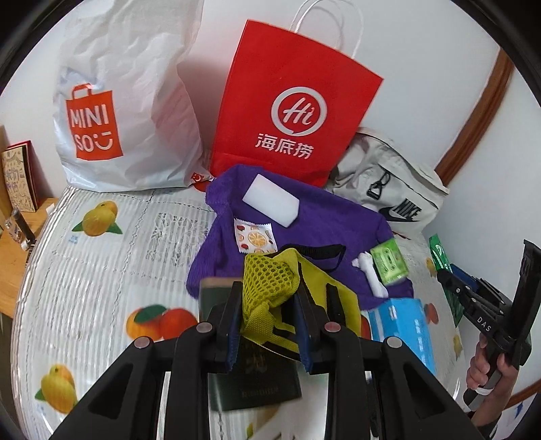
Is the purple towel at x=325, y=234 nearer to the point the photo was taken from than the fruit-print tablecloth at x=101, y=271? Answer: Nope.
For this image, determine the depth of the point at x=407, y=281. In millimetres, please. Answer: 307 millimetres.
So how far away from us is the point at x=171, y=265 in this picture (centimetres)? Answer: 23.4 centimetres.
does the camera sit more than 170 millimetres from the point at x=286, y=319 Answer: Nope.
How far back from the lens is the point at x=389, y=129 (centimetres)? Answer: 42.2 centimetres.
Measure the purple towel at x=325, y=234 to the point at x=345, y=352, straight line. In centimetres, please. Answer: 30.5 centimetres.
